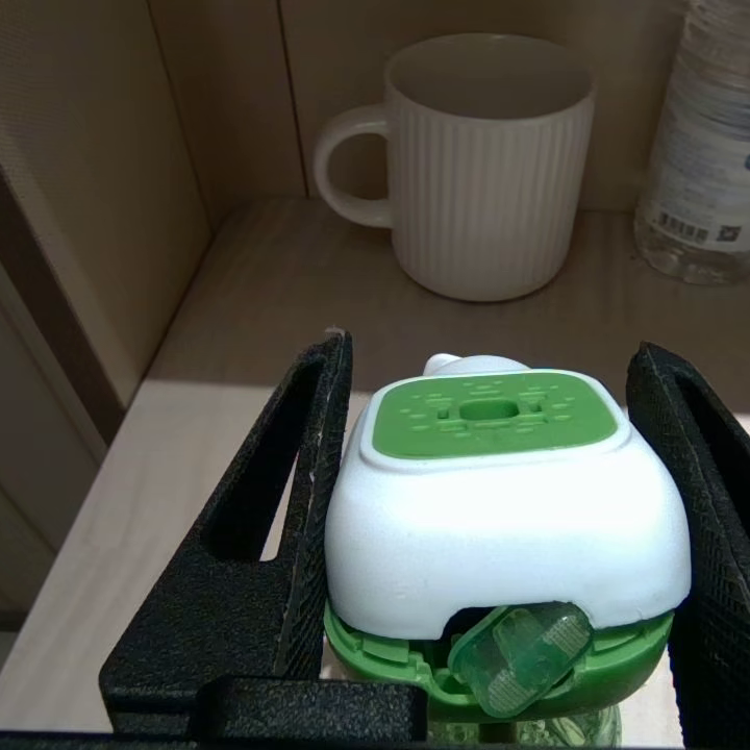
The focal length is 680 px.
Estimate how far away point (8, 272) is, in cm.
22.9
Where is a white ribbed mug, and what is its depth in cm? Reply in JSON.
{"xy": [491, 230], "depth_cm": 30.2}
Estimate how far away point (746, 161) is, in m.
0.292
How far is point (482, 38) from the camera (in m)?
0.312
